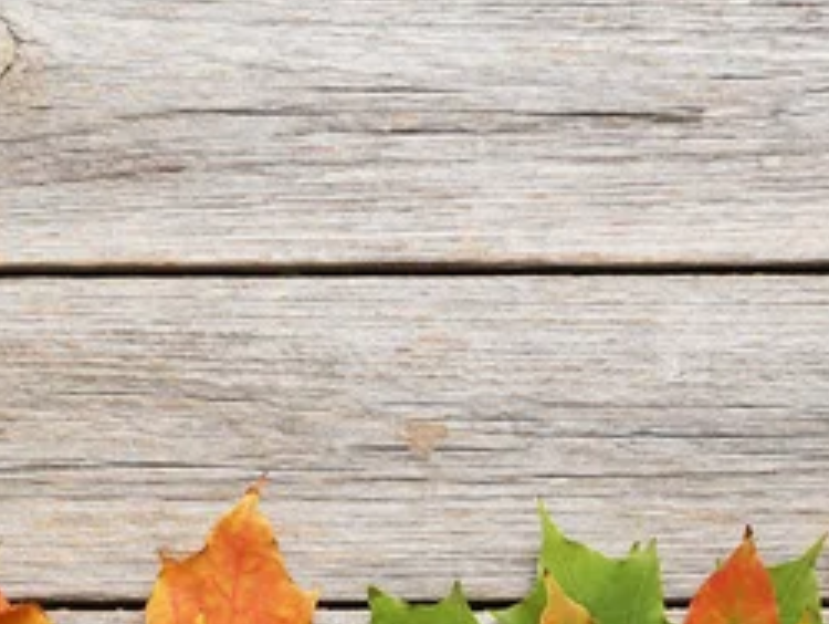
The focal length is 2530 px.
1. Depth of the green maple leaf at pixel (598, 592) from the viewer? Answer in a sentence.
The camera sees the green maple leaf at pixel (598, 592) at a depth of 0.813 m.
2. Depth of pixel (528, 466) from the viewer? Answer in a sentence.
The camera sees pixel (528, 466) at a depth of 0.839 m.
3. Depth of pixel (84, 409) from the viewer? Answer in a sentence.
The camera sees pixel (84, 409) at a depth of 0.836 m.
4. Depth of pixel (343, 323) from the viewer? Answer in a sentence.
The camera sees pixel (343, 323) at a depth of 0.839 m.
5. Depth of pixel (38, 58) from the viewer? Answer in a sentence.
The camera sees pixel (38, 58) at a depth of 0.843 m.
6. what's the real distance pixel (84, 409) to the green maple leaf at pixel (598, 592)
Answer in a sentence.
The distance from pixel (84, 409) to the green maple leaf at pixel (598, 592) is 0.177 m.
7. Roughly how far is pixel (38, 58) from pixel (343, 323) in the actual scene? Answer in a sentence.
The distance of pixel (38, 58) from pixel (343, 323) is about 0.135 m.
